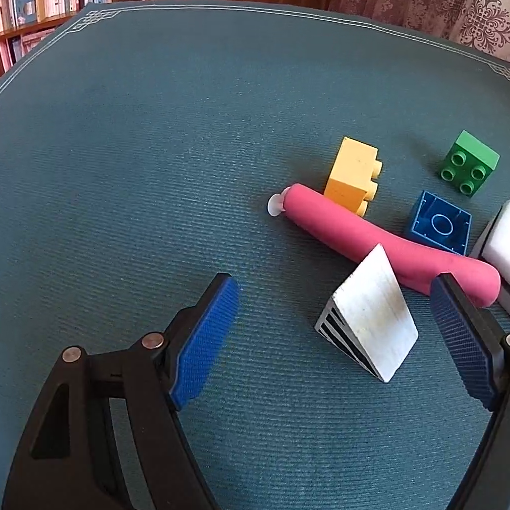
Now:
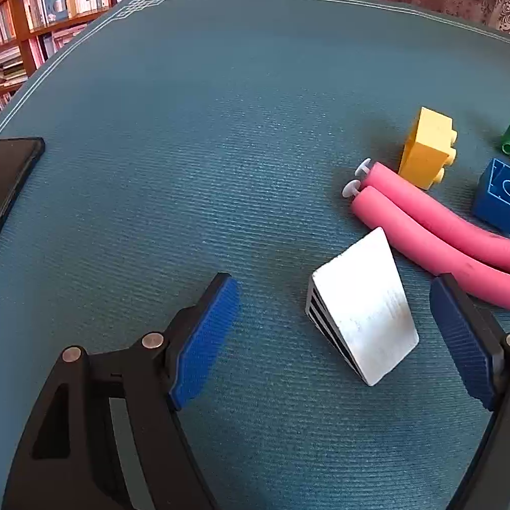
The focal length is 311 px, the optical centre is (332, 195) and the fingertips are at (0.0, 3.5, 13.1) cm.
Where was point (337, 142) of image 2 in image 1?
[259, 173]
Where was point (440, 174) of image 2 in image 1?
[362, 207]
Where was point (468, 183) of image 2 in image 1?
[398, 215]
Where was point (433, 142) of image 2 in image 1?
[349, 177]
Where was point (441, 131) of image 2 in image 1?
[362, 164]
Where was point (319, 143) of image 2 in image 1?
[240, 174]
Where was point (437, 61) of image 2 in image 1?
[383, 79]
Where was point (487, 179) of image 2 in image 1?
[414, 214]
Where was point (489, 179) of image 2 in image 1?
[415, 215]
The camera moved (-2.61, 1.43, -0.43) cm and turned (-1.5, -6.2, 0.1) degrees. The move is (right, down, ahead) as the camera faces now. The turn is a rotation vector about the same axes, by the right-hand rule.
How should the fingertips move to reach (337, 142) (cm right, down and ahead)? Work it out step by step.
Same point in image 1: (259, 173)
Lens distortion: small
With the camera's turn undone = (259, 173) rotated by (1.5, 6.2, -0.1) degrees = (294, 165)
Disparity in x = 294 - 337 = -43 px
Pixels from centre = 294 - 332 = -38 px
Depth = (focal length * move right - pixels from centre * move ahead) / disparity = (311 * (-2.61) - (-38) * (-0.43)) / (-43) = (-811.71 - 16.34) / (-43) = -828.05 / (-43) = 19.3 cm
Right of the camera = (x - centre x) * depth / focal length = (337 - 332) * 19.3 / 311 = 0.3 cm
Down from the camera = (y - centre y) * depth / focal length = (142 - 195) * 19.3 / 311 = -3.3 cm
Offset = (right, down, depth) - fingertips = (0.3, -3.3, 19.3) - (0.0, 3.5, 13.1) = (0.3, -6.8, 6.2) cm
Would the fingertips close on that exact spot? no
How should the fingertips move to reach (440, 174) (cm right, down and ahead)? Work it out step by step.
Same point in image 1: (362, 207)
Lens distortion: too large to triangulate
Estimated depth ~ 16.3 cm
Right of the camera ~ 5.9 cm
Down from the camera ~ -1.2 cm
Offset = (right, down, depth) - fingertips = (5.9, -1.2, 16.3) - (0.0, 3.5, 13.1) = (5.9, -4.7, 3.2) cm
Would the fingertips close on that exact spot? no
